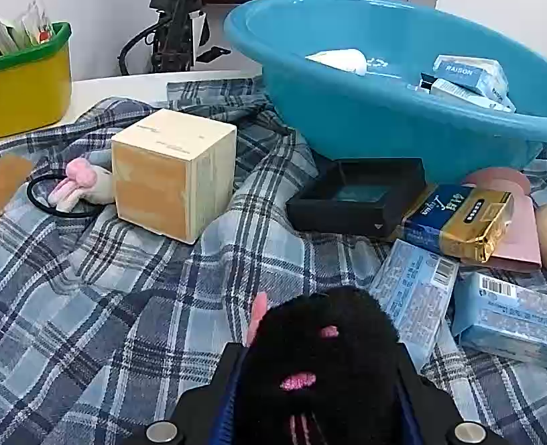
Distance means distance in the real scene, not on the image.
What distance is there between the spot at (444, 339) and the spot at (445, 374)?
0.9in.
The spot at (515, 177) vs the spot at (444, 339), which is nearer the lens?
The spot at (444, 339).
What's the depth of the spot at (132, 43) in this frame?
37.1in.
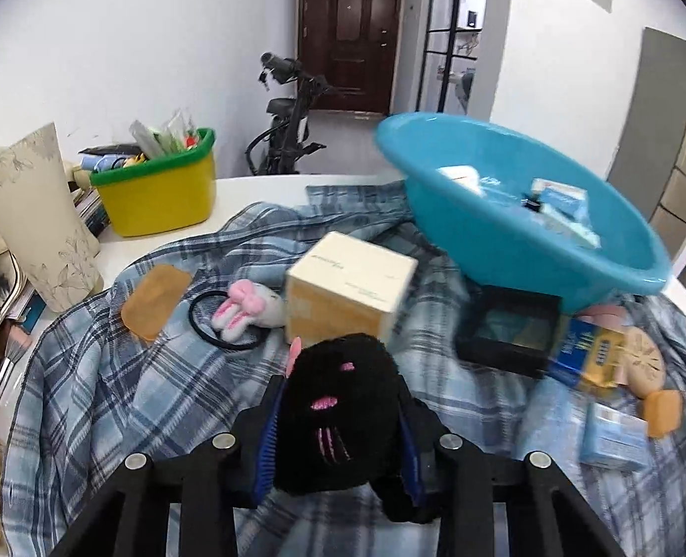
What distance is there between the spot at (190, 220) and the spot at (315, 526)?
11.7in.
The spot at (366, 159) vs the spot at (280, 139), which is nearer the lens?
The spot at (280, 139).
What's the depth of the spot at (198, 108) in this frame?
36.6in.
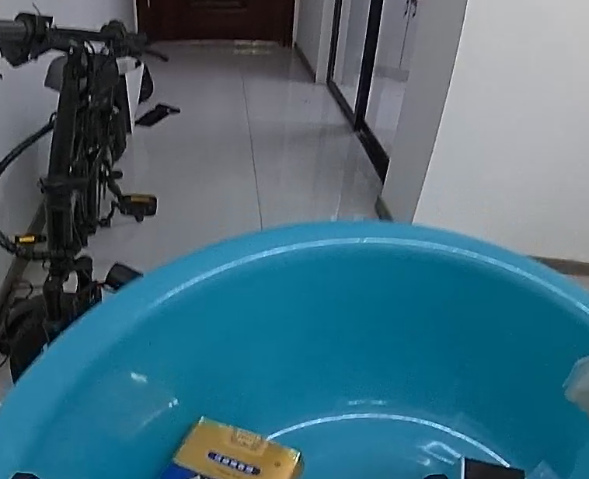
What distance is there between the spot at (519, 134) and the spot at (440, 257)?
51.3in.
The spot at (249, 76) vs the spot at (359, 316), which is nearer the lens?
The spot at (359, 316).
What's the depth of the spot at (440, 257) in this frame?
9.3in.
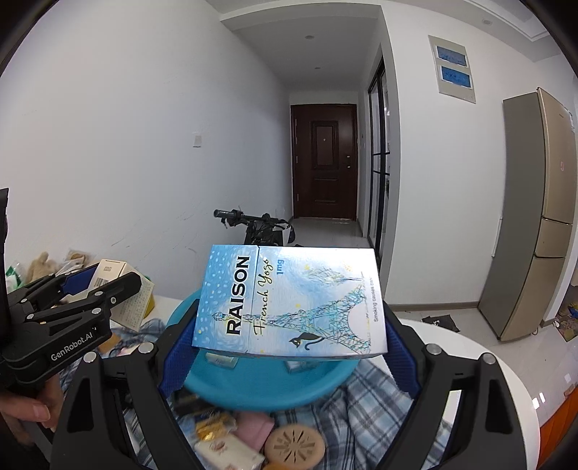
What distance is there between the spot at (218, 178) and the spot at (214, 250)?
61.2in.
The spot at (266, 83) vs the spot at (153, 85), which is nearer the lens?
The spot at (153, 85).
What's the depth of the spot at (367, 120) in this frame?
105.2in.
